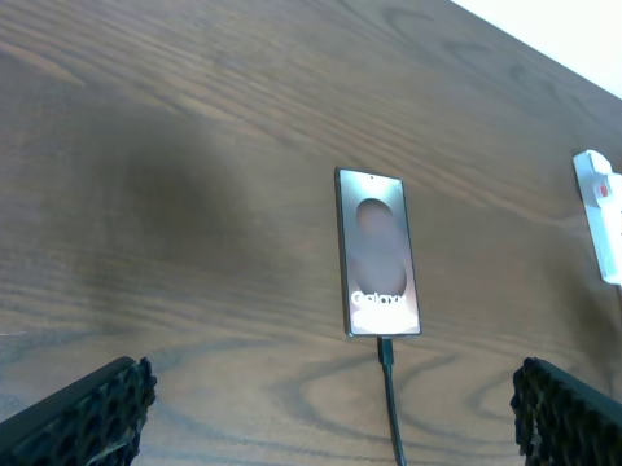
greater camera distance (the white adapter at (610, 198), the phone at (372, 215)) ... white adapter
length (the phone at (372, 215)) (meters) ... 0.16
